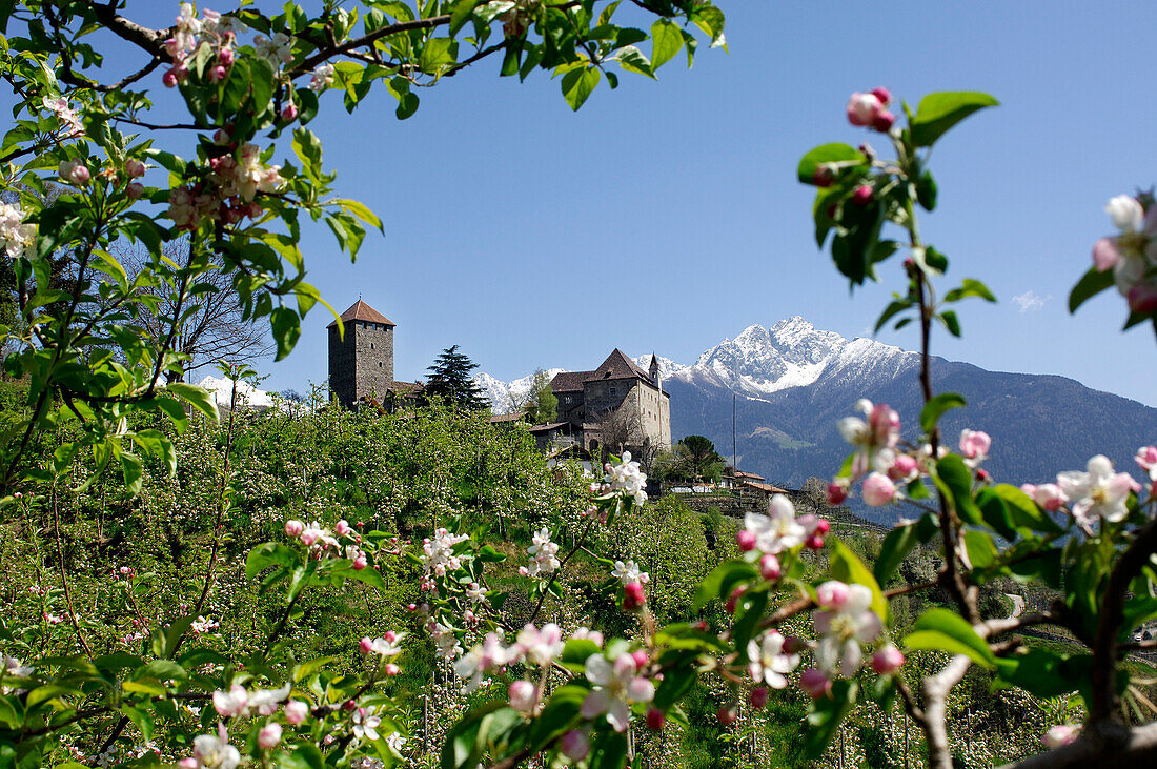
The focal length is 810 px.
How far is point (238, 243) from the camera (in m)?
0.49
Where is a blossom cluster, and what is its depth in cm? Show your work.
Location: (893, 456)
Opposite edges: (829, 485), (991, 446)
Size in pixels = √((991 − 829)² + (485 − 446)²) = 167 px
Actual size ≈ 9.1 cm
Distance = focal length × actual size ÷ size in pixels = 810 × 9.1 ÷ 167 = 44.1 cm
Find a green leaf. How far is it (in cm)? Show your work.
Location: (945, 114)
Opposite edges: (912, 130), (987, 94)
Size in pixels = √((987 − 912)² + (130 − 94)²) = 83 px
Actual size ≈ 4.5 cm
Distance = focal length × actual size ÷ size in pixels = 810 × 4.5 ÷ 83 = 43.9 cm
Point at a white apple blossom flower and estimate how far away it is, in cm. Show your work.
Location: (845, 629)
Opposite edges: (833, 674), (855, 584)
Size in pixels = √((855 − 833)² + (674 − 584)²) = 93 px
Actual size ≈ 5.0 cm
Distance = focal length × actual size ÷ size in pixels = 810 × 5.0 ÷ 93 = 43.5 cm
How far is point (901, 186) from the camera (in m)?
0.43
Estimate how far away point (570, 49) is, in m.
0.50
